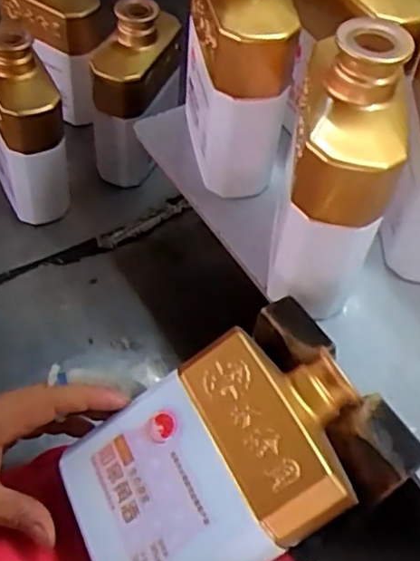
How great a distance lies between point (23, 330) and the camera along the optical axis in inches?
20.73

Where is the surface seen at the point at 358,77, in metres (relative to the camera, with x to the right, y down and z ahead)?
(0.076, -0.103, 0.315)

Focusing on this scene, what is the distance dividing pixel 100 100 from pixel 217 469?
38.8 centimetres

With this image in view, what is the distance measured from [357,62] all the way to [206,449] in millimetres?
214

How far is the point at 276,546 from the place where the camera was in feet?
1.04

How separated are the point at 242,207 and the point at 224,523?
23.4 cm

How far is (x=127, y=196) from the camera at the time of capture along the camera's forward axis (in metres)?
0.65

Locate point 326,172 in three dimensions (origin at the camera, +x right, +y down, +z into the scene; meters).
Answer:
(0.059, -0.055, 0.315)

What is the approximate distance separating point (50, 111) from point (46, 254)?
0.468 ft

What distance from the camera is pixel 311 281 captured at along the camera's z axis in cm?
37.6

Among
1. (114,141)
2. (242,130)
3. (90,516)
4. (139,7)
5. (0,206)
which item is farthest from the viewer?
(114,141)

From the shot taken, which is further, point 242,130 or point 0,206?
point 0,206

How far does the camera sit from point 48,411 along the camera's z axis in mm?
363

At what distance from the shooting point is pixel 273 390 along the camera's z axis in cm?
33.5

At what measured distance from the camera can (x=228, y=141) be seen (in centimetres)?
44.7

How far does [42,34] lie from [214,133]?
1.002 ft

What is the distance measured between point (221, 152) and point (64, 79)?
0.29 m

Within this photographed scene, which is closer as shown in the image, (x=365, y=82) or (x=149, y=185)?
(x=365, y=82)

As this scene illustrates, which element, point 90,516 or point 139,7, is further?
point 139,7

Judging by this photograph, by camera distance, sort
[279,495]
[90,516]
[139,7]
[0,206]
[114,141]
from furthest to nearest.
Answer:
[114,141]
[0,206]
[139,7]
[90,516]
[279,495]

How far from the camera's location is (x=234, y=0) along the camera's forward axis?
0.39 metres

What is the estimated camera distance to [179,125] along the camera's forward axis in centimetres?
53.5

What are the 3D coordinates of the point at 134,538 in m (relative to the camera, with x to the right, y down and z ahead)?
(-0.040, 0.136, 0.328)
